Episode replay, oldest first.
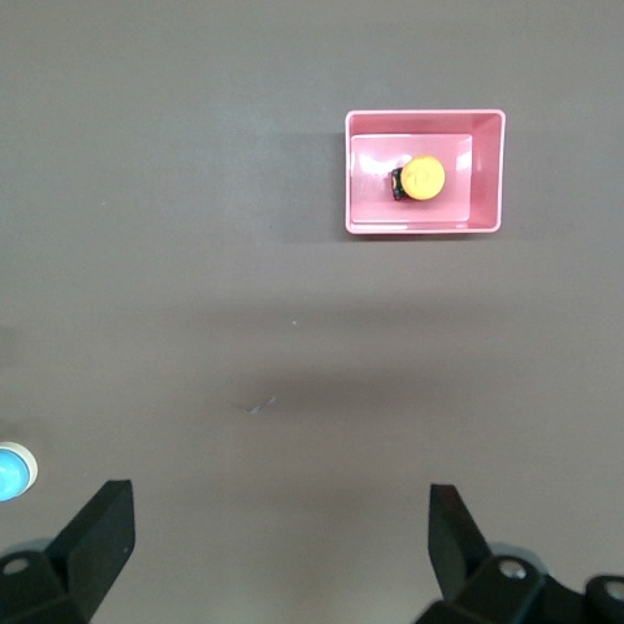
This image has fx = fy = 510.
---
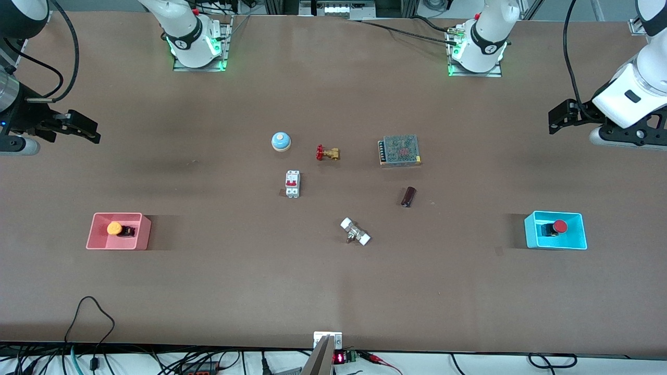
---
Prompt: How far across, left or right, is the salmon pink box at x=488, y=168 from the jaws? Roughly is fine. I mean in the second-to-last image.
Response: Looks like 7in to the right.

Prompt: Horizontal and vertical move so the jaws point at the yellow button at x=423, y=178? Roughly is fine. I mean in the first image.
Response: That's 4in to the right and 6in up.

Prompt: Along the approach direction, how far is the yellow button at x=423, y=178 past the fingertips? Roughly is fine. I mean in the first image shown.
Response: 12in forward.

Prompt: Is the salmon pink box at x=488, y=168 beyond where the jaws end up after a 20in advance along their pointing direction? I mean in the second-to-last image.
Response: no

